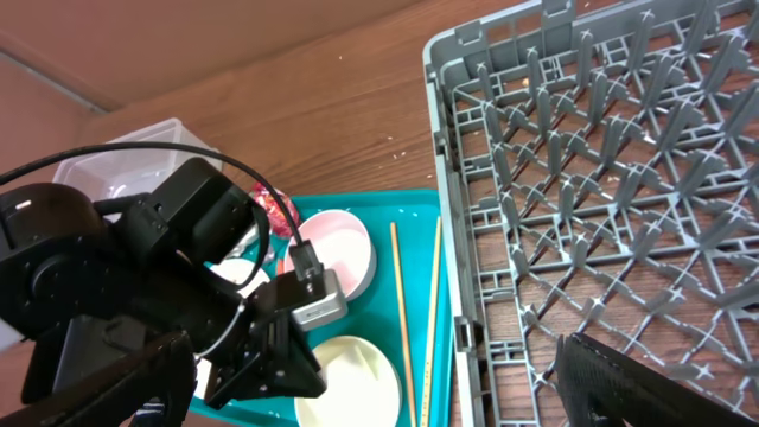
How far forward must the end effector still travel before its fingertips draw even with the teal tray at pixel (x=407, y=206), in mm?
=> 384 mm
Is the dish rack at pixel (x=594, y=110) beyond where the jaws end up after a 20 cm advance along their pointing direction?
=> Yes
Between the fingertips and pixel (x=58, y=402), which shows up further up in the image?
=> The fingertips
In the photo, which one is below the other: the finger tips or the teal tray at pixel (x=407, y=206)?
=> The finger tips
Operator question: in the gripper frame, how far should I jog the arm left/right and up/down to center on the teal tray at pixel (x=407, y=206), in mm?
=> 37 mm right, 129 mm down
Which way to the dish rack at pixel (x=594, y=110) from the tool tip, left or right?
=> Right
